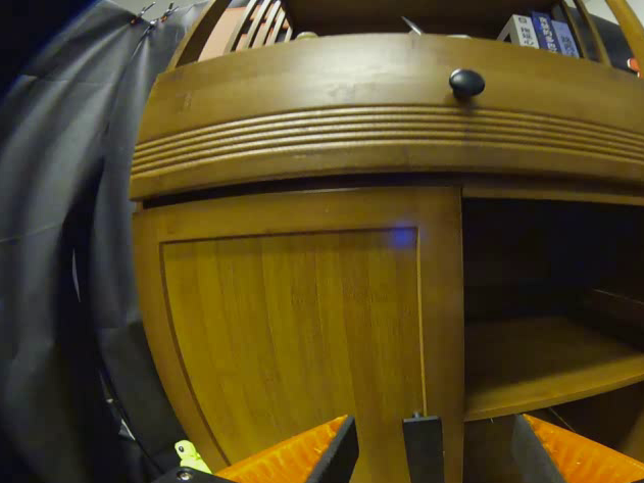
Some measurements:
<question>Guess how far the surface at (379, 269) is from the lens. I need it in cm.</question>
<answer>Approximately 22.4 cm.</answer>
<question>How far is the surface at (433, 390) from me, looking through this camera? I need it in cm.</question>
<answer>It's about 22.5 cm away.</answer>
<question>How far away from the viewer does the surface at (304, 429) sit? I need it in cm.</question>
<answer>24.7 cm from the camera.</answer>
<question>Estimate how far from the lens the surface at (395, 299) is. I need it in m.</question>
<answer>The surface at (395, 299) sits about 0.224 m away.</answer>
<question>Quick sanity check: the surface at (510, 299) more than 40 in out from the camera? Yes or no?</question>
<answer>no</answer>
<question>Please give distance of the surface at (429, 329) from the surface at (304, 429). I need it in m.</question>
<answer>They're about 0.154 m apart.</answer>
